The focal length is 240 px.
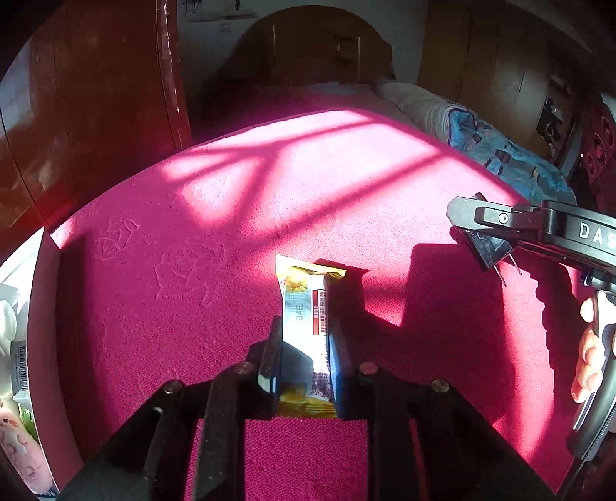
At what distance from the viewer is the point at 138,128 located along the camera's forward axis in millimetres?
214

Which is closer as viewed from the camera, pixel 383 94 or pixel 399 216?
pixel 399 216

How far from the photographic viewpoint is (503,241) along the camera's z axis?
10.6cm

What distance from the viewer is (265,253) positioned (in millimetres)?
171

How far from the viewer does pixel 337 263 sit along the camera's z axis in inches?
6.56

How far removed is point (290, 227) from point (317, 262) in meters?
0.040

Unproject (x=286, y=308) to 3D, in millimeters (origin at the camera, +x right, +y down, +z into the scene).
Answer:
(-9, 23, 110)

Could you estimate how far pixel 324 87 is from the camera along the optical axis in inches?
55.38

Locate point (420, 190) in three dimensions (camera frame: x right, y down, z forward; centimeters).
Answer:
(12.5, -7.7, 22.9)

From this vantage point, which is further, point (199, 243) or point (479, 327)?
point (199, 243)

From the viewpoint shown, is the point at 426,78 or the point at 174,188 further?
the point at 426,78

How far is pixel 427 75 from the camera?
7.391 feet

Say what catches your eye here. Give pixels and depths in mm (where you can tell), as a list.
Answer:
- dark red wardrobe (96, 96)
- charger (487, 248): 114 mm
- white storage box (17, 308)
- red carpet (230, 230): 184 mm

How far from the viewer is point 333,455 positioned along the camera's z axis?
0.091 meters

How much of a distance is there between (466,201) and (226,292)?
0.526ft

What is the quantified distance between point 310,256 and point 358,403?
0.114 metres

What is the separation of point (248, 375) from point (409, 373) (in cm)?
9.5

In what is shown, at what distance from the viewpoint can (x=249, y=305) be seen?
0.145m
